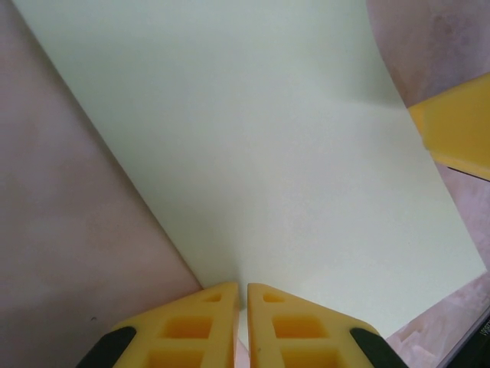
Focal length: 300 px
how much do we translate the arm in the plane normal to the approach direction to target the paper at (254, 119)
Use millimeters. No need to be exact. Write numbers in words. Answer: right: three millimetres, up: fifty-two millimetres
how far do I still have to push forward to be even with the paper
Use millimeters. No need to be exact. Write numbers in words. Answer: fifteen millimetres
